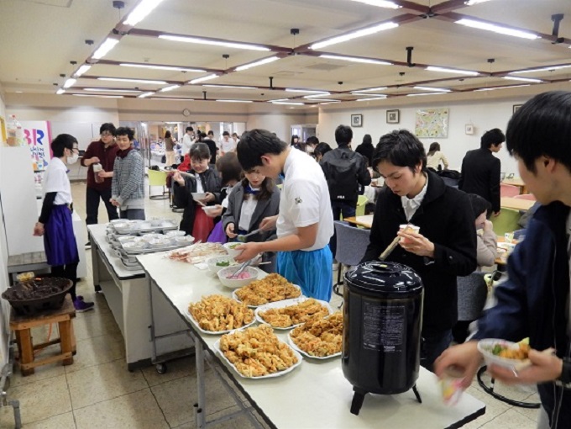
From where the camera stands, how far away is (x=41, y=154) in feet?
23.7

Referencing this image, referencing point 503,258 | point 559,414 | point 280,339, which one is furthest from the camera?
point 503,258

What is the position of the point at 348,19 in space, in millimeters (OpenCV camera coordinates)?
(797, -2445, 5094)

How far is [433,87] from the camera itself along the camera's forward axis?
11172 mm

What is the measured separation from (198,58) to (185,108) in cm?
886

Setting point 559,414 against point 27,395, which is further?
point 27,395

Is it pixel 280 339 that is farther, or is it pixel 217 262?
pixel 217 262

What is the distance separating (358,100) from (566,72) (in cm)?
690

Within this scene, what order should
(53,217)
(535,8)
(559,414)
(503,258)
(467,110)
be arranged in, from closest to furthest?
(559,414) → (503,258) → (53,217) → (535,8) → (467,110)

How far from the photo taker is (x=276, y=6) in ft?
15.2

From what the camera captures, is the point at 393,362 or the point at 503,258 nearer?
the point at 393,362

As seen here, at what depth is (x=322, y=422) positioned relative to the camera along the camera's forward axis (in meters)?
1.08

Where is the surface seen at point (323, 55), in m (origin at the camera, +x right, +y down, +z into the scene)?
(0.63, -2.60, 6.64)

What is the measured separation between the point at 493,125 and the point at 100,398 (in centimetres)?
1174

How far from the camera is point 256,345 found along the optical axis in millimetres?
1381

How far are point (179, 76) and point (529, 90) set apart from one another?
8845 millimetres

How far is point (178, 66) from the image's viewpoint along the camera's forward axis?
7695 mm

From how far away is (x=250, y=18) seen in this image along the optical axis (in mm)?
5145

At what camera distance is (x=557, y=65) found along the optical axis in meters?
7.47

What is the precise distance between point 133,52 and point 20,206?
3.81 metres

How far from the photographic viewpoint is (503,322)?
109 cm

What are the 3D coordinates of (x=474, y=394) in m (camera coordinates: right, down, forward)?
(1.20, 1.14, 2.56)

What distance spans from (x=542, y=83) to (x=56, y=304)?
1102 cm
